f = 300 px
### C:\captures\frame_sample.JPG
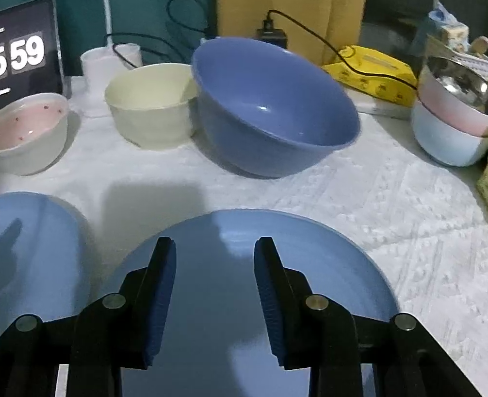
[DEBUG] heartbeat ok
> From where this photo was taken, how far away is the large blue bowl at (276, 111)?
329 millimetres
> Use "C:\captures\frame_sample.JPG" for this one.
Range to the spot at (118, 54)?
359 millimetres
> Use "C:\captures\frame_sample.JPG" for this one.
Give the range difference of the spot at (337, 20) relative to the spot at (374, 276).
193 millimetres
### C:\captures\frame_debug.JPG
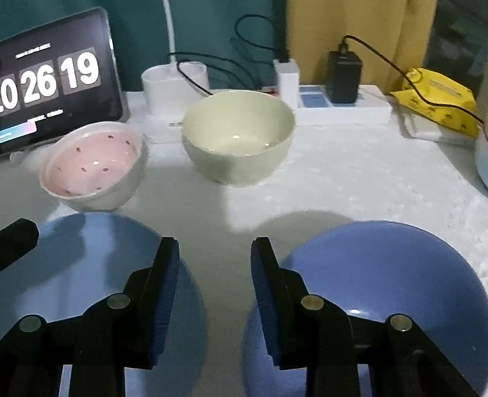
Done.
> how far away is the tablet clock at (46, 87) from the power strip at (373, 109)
477 millimetres
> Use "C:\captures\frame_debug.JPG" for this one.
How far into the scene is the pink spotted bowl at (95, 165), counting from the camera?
340 millimetres
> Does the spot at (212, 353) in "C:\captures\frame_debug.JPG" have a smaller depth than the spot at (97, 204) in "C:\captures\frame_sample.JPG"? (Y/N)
Y
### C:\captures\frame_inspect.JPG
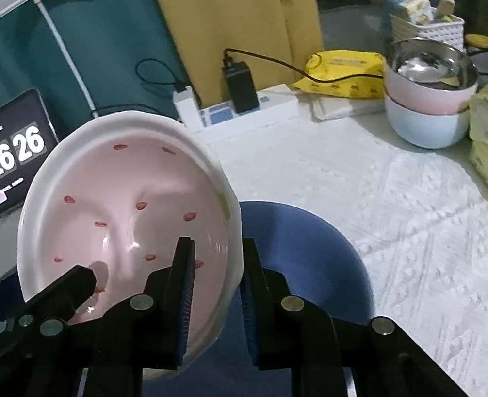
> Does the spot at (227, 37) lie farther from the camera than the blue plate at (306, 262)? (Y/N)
Y
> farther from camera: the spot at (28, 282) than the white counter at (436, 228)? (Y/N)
N
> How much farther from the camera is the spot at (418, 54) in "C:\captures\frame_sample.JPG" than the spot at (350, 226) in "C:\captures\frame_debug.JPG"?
223 millimetres
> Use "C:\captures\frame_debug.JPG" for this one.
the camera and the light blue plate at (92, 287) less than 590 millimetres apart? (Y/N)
Y
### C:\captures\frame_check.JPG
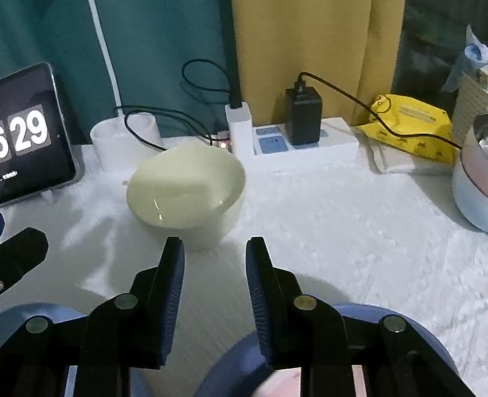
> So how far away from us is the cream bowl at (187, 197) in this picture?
355 millimetres
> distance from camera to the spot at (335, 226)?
322 millimetres
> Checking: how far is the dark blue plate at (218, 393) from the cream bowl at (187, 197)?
244 millimetres
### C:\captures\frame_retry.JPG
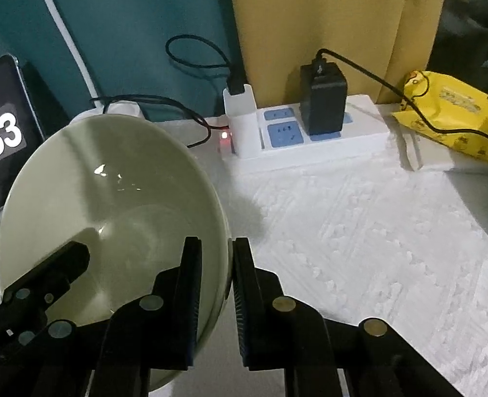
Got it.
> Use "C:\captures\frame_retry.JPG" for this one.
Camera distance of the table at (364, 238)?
265 millimetres
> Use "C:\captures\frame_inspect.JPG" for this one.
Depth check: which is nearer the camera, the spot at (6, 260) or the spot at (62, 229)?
The spot at (62, 229)
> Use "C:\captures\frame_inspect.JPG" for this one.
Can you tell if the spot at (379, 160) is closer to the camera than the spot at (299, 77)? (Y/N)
Y
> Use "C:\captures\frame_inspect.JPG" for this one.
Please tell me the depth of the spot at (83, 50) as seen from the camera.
372 millimetres
